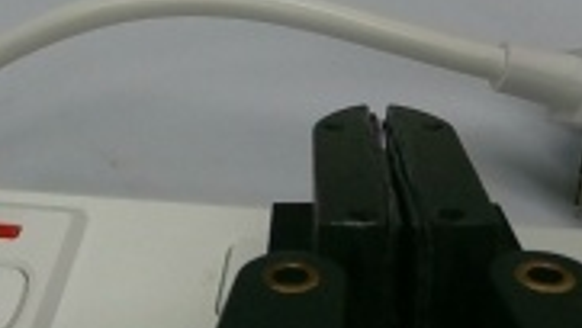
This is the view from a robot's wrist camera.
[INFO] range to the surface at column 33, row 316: 125 millimeters
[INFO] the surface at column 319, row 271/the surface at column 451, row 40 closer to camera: the surface at column 319, row 271
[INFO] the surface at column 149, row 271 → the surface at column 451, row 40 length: 73 millimeters
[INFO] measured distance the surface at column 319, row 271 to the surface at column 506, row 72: 83 millimeters
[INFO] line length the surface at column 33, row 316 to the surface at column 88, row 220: 20 millimeters
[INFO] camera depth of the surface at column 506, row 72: 139 millimeters
